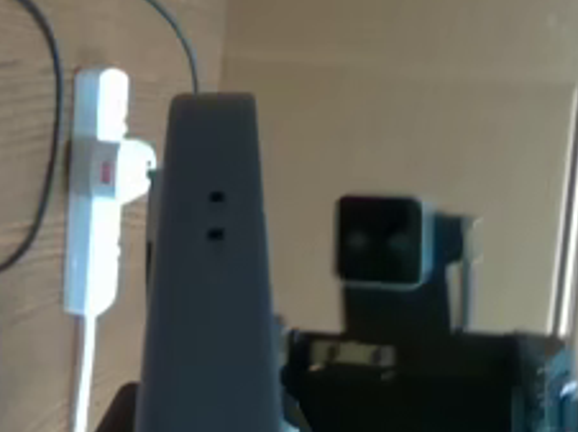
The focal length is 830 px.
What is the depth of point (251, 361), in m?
0.081
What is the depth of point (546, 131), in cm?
95.4
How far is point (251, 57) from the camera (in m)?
1.060
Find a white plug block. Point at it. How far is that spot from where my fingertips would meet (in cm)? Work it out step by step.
Where the fingertips would meet: pixel (211, 425), depth ≈ 9.5 cm
White plug block: pixel (111, 159), depth ≈ 66.2 cm
Forward = object depth - fingertip depth = 66.2 - 9.5 = 56.7 cm
Right of the fingertips ≈ -8.5 cm
Down from the fingertips ≈ -1.2 cm
Total distance = sqrt(forward^2 + right^2 + down^2) = sqrt(56.7^2 + (-8.5)^2 + (-1.2)^2) = 57.3 cm
